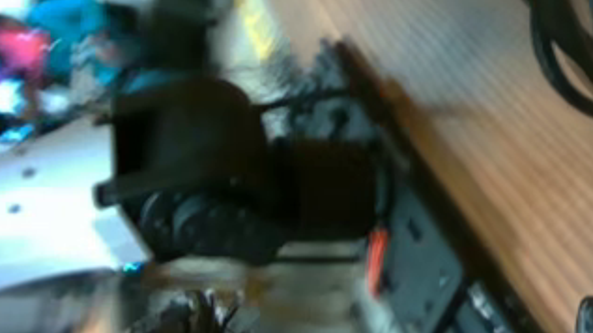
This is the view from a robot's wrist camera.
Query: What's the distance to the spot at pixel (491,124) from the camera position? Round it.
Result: 31 centimetres
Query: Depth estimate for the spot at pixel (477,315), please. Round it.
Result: 30 centimetres
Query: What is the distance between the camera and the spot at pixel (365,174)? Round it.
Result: 36 centimetres
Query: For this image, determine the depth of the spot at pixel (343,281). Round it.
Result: 38 centimetres
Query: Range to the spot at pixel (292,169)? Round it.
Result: 34 centimetres
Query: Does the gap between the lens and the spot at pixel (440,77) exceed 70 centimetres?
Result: No
